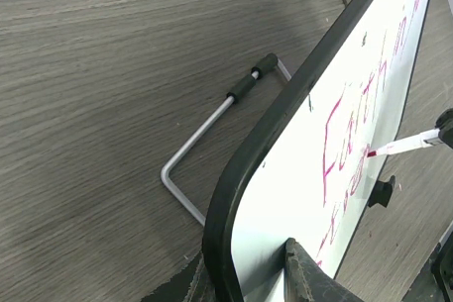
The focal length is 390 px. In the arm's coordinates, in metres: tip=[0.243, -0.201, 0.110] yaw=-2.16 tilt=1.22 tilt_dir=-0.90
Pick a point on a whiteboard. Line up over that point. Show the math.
Whiteboard: at (300, 177)
Where the gripper would land: (142, 263)
Gap right in the image ≈ 0.001 m
Gap up in the image ≈ 0.024 m
Image right, in the arm's axes = (cos(yaw), sin(yaw)) = (cos(-2.16), sin(-2.16)) = (-0.556, -0.831)
Image up, in the arm's axes = (-sin(yaw), cos(yaw)) = (0.831, -0.556)
Move = gap right · image right + gap up · image up = 0.001 · (-0.556, -0.831) + 0.024 · (0.831, -0.556) = (0.019, -0.014) m
New position = tip + move = (0.243, -0.201) + (0.019, -0.014) = (0.262, -0.215) m
Distance to move = √(0.019² + (-0.014)²) = 0.024 m
Lined up before moving (within 0.02 m)? 0.024 ≥ 0.02, so no
